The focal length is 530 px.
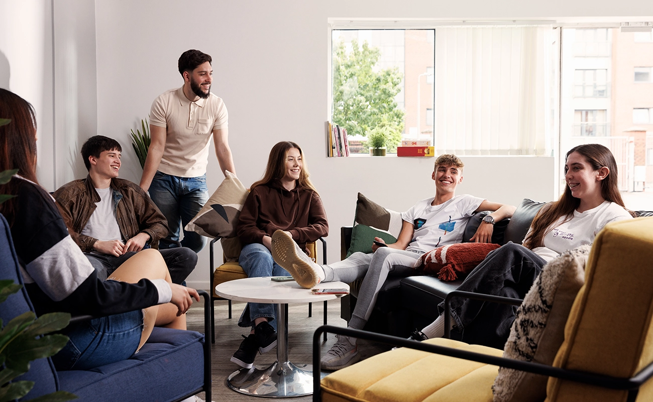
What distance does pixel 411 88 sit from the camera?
486cm

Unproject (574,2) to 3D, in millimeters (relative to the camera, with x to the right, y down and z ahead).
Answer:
(2152, -1724, 4559)

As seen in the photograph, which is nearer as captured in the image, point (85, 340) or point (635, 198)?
point (85, 340)

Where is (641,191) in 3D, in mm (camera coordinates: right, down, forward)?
(2933, -91, 4887)

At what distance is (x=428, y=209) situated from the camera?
355cm

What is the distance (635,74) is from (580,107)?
54 centimetres

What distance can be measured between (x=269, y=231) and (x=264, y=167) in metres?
1.32

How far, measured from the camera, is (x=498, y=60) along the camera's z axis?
465 centimetres

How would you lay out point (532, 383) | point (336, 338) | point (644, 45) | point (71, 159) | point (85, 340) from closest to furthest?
point (532, 383) → point (85, 340) → point (336, 338) → point (71, 159) → point (644, 45)

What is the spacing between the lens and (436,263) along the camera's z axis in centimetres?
290

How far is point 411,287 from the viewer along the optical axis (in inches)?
109

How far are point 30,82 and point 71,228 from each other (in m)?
1.31

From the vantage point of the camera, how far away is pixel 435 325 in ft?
7.67

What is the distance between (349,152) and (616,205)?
8.20ft

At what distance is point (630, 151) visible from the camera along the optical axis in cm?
484

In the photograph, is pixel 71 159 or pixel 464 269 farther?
pixel 71 159

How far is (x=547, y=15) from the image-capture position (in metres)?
4.57

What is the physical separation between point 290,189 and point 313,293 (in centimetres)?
144

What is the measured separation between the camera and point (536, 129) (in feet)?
15.3

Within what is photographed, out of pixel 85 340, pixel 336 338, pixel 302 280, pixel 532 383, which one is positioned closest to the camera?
pixel 532 383

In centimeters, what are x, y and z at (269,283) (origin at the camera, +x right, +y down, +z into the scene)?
(-28, 40, 256)

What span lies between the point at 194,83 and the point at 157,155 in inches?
22.3

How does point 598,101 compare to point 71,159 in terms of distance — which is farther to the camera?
point 598,101
